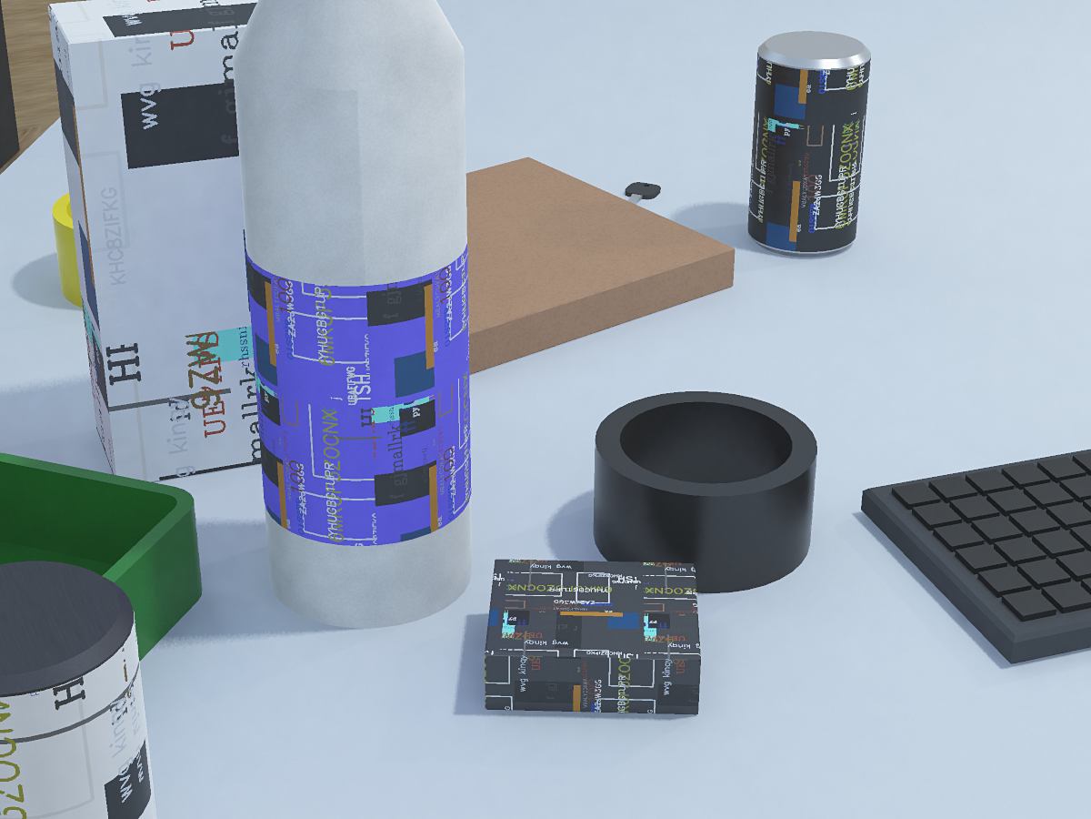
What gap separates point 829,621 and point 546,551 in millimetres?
131

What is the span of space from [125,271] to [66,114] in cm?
7.4

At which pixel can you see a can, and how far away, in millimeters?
(807,142), 1120 millimeters

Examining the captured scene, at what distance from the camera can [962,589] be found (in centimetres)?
80.7

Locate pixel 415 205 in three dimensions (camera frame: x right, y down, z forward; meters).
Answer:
(-0.049, -0.077, 0.724)

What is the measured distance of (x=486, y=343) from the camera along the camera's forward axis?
3.320ft

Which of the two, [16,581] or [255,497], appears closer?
[16,581]

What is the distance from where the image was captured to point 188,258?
2.844ft

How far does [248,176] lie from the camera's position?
0.733 metres

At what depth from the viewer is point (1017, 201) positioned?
124.1 centimetres

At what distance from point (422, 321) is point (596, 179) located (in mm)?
545

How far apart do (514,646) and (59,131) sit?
2.466ft

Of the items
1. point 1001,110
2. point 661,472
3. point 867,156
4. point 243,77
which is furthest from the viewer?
point 1001,110

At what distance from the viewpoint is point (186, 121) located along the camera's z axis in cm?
83.9

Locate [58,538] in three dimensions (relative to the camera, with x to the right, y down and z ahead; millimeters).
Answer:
(-213, 56, 844)

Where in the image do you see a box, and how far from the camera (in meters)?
[593, 637], 0.748 meters

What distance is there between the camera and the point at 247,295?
88.5 centimetres

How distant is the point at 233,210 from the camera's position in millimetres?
864

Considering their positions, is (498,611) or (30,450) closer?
(498,611)
